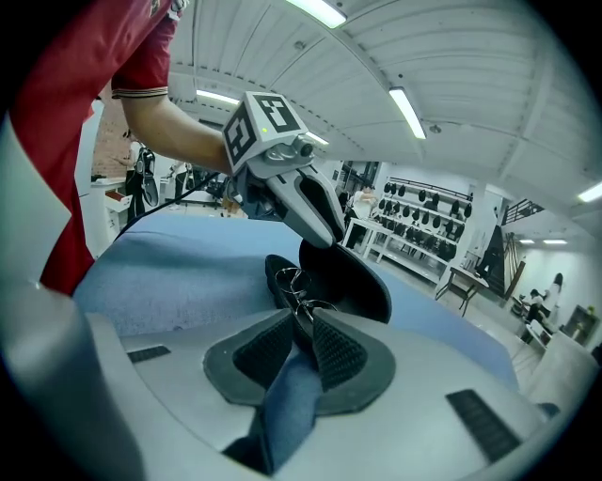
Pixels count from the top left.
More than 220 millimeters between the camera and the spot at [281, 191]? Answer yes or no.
No
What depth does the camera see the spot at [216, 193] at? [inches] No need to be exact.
153 inches
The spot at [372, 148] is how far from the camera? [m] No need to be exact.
3.59 meters
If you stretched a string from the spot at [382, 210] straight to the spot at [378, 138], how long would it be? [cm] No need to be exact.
190 centimeters
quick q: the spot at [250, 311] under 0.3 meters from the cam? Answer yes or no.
Yes
